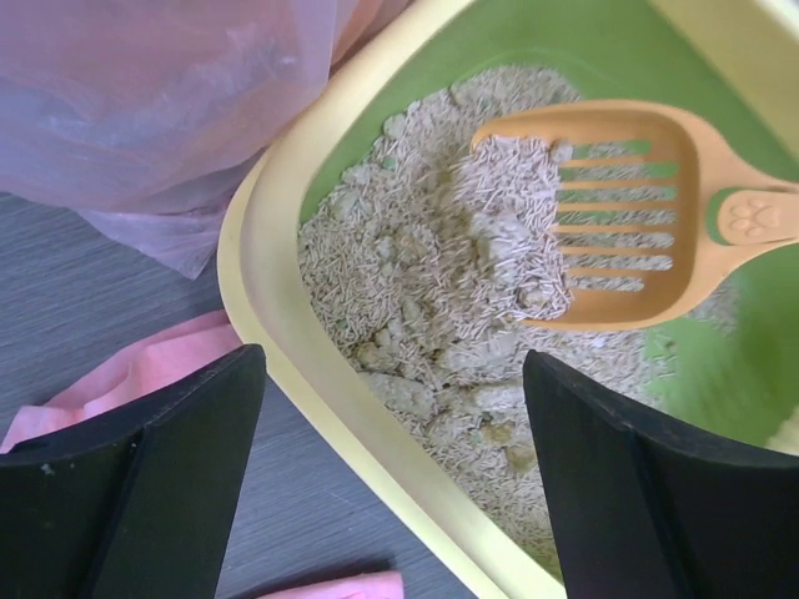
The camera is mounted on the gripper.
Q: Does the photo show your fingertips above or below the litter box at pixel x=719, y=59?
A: Below
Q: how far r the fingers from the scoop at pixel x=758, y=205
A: About 149 millimetres
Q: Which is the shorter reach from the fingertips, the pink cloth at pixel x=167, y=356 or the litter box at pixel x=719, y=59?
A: The pink cloth
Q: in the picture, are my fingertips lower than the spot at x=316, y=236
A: Yes
